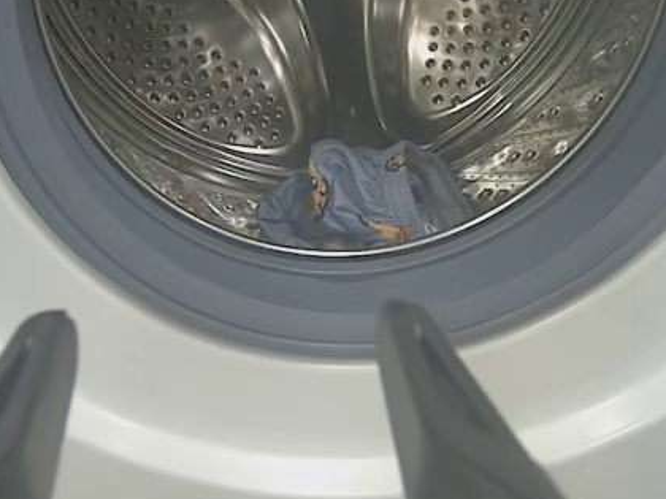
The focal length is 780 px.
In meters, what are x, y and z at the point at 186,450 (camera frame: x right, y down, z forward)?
(-0.075, 0.102, 0.393)

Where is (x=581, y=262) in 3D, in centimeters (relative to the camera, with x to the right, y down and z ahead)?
(10.9, 0.5, 35.8)

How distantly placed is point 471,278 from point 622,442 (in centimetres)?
11.3

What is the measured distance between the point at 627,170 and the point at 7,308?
28.3cm

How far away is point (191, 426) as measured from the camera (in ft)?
1.287

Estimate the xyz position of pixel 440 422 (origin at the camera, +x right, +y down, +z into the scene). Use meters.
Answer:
(0.010, 0.017, 0.080)

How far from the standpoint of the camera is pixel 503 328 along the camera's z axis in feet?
1.238

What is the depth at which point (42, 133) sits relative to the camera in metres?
0.298

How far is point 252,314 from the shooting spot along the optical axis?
1.183 feet

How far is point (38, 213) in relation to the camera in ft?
1.041

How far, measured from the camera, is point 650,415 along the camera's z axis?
0.392 m

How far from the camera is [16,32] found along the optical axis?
0.274 meters

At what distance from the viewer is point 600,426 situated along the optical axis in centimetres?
39.9

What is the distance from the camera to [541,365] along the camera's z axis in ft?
1.286

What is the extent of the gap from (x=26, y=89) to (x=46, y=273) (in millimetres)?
89
